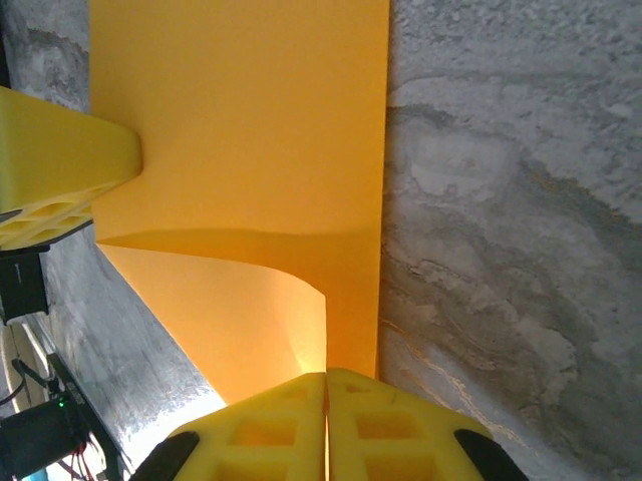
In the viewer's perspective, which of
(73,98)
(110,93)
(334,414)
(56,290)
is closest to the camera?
(334,414)

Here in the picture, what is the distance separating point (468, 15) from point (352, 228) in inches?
2.20

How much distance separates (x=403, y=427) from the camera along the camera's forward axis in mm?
71

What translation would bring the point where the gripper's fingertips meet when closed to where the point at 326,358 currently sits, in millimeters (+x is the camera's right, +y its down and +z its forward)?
(0, 0, 24)

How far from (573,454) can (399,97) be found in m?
0.089

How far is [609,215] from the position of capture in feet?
0.233

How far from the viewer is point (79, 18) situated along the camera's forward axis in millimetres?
233

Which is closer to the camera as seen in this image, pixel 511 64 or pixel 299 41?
pixel 511 64

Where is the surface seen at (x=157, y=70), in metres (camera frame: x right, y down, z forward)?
(-0.054, -0.056, 0.127)

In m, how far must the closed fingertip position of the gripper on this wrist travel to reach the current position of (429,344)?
0.030

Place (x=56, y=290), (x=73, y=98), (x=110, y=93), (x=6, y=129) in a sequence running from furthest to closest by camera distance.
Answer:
(x=56, y=290) → (x=73, y=98) → (x=110, y=93) → (x=6, y=129)

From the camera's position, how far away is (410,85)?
0.094 m

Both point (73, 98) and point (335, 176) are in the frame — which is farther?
point (73, 98)

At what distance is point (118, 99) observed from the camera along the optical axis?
0.135 metres

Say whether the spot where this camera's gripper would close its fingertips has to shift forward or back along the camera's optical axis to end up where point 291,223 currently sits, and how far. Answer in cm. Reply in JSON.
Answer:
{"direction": "forward", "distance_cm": 2.1}

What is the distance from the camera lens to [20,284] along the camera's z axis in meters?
0.435

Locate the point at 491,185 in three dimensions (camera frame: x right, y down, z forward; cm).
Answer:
(3.7, -1.2, 8.5)

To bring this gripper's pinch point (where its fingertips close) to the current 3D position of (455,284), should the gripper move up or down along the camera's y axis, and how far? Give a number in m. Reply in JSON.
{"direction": "up", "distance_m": 0.025}

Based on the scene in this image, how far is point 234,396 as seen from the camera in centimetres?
13.7

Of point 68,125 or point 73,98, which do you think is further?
point 73,98

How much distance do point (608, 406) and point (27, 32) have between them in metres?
0.431

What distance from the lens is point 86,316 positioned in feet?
1.131

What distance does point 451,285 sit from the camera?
9.5 centimetres

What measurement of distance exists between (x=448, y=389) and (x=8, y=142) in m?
0.134

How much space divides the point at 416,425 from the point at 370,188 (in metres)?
0.058

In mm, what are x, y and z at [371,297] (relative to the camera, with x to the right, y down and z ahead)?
(14, 16, 109)

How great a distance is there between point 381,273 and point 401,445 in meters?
0.055
